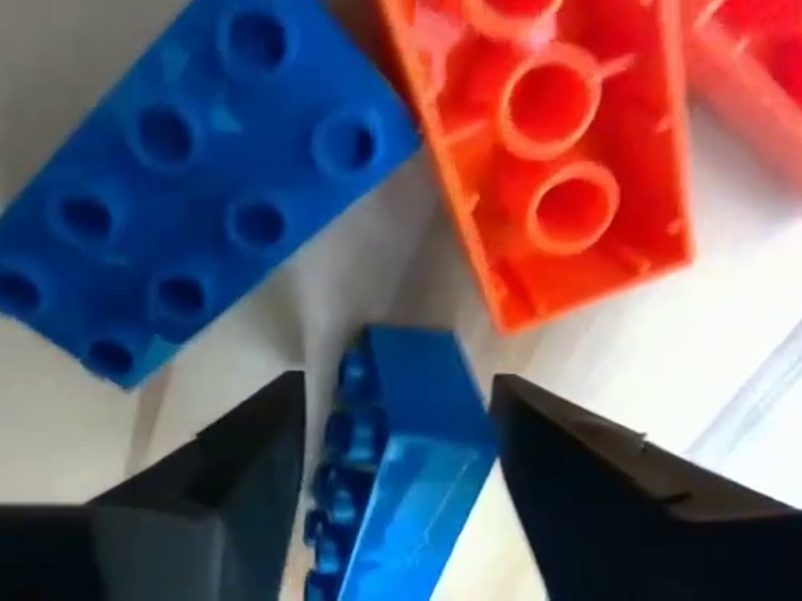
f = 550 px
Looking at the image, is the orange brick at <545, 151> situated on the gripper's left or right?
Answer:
To reach the orange brick at <545, 151>, the hand has to go right.
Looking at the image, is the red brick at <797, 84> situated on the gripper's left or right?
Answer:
To reach the red brick at <797, 84>, the hand has to go right.
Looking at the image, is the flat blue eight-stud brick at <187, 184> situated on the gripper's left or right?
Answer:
To reach the flat blue eight-stud brick at <187, 184>, the hand has to go left.
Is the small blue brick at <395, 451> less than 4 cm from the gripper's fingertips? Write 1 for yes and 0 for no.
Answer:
1
